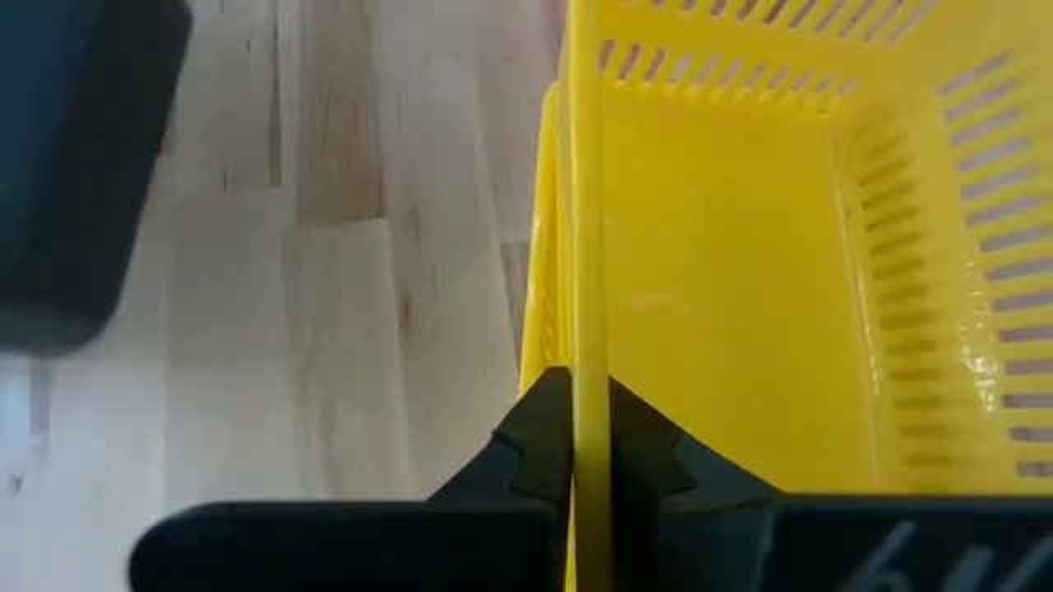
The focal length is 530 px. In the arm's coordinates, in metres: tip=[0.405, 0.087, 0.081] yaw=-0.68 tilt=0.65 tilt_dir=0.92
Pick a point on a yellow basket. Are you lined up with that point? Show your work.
Yellow basket: at (792, 265)
Spot straight below the gripper: (579, 393)
Error right in the picture ~ 0.087 m
Error up in the picture ~ 0.058 m
Picture right, in the arm's axes = (cos(yaw), sin(yaw)) = (cos(-0.68), sin(-0.68)) = (0.778, -0.629)
Picture up, in the arm's axes = (-sin(yaw), cos(yaw)) = (0.629, 0.778)
Move = error right * picture right + error up * picture up = 0.087 * (0.778, -0.629) + 0.058 * (0.629, 0.778) = (0.104, -0.010) m
Target = tip + move = (0.405, 0.087) + (0.104, -0.010) = (0.509, 0.077) m
Length of the move = sqrt(0.104**2 + (-0.010)**2) = 0.104 m
Lined up (within 0.02 m)? 0.104 >= 0.02, so no
